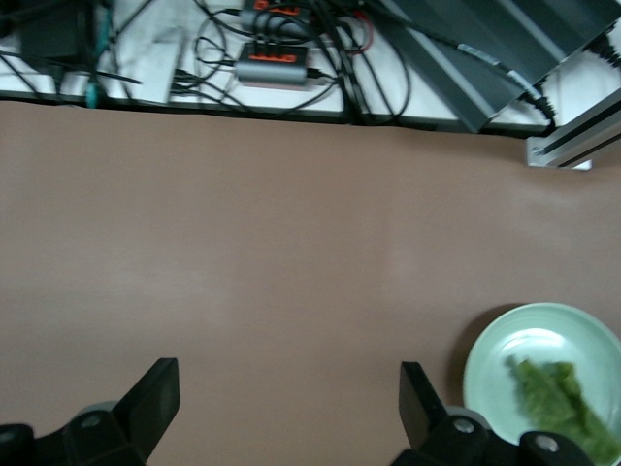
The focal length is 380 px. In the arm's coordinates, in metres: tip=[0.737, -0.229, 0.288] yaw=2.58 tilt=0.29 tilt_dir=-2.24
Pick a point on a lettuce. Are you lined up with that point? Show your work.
Lettuce: at (565, 396)
Where the gripper would land: (298, 339)
Error right in the picture ≈ 0.301 m
Error up in the picture ≈ -0.068 m
Picture right, in the arm's axes = (cos(yaw), sin(yaw)) = (cos(2.58), sin(2.58)) = (-0.846, 0.533)
Picture up, in the arm's axes = (-sin(yaw), cos(yaw)) = (-0.533, -0.846)
Move = error right × picture right + error up × picture up = 0.301 × (-0.846, 0.533) + (-0.068) × (-0.533, -0.846) = (-0.218, 0.218) m
Target = tip + move = (0.737, -0.229) + (-0.218, 0.218) = (0.519, -0.011) m
Distance to move = √((-0.218)² + 0.218²) = 0.308 m
Lined up (within 0.02 m)? 0.308 ≥ 0.02, so no
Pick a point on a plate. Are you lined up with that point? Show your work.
Plate: at (519, 340)
Where the gripper would land: (298, 339)
Error right in the picture ≈ 0.259 m
Error up in the picture ≈ -0.006 m
Picture right, in the arm's axes = (cos(yaw), sin(yaw)) = (cos(2.58), sin(2.58)) = (-0.846, 0.533)
Picture up, in the arm's axes = (-sin(yaw), cos(yaw)) = (-0.533, -0.846)
Move = error right × picture right + error up × picture up = 0.259 × (-0.846, 0.533) + (-0.006) × (-0.533, -0.846) = (-0.216, 0.143) m
Target = tip + move = (0.737, -0.229) + (-0.216, 0.143) = (0.521, -0.086) m
Distance to move = √((-0.216)² + 0.143²) = 0.259 m
Lined up (within 0.02 m)? 0.259 ≥ 0.02, so no
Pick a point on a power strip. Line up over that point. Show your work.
Power strip: at (273, 68)
Where the gripper would land: (298, 339)
Error right in the picture ≈ -0.028 m
Error up in the picture ≈ 0.340 m
Picture right, in the arm's axes = (cos(yaw), sin(yaw)) = (cos(2.58), sin(2.58)) = (-0.846, 0.533)
Picture up, in the arm's axes = (-sin(yaw), cos(yaw)) = (-0.533, -0.846)
Move = error right × picture right + error up × picture up = -0.028 × (-0.846, 0.533) + 0.340 × (-0.533, -0.846) = (-0.158, -0.303) m
Target = tip + move = (0.737, -0.229) + (-0.158, -0.303) = (0.579, -0.532) m
Distance to move = √((-0.158)² + (-0.303)²) = 0.342 m
Lined up before the move (within 0.02 m)? 0.342 ≥ 0.02, so no
